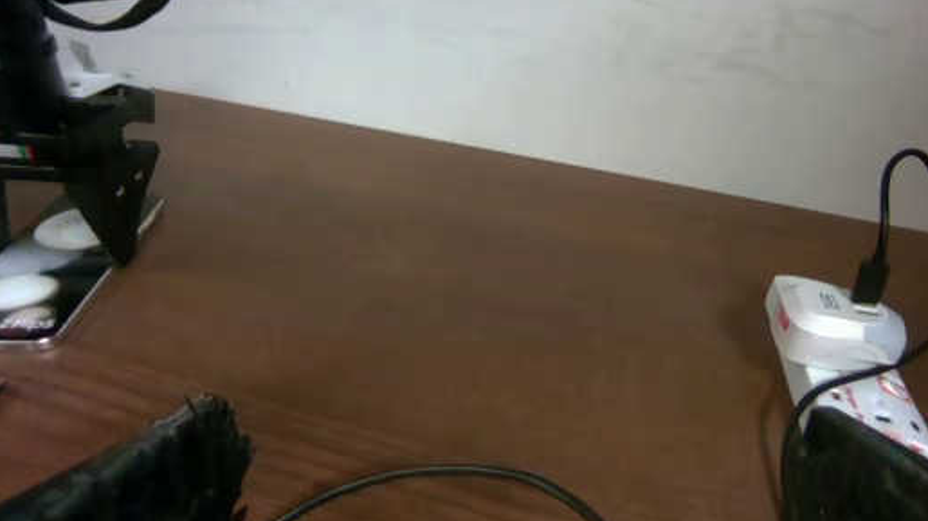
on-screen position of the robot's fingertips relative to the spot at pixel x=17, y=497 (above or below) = above
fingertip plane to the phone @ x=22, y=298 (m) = 0.214
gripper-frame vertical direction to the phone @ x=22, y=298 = down
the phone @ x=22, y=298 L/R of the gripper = left
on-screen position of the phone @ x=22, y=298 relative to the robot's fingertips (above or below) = above
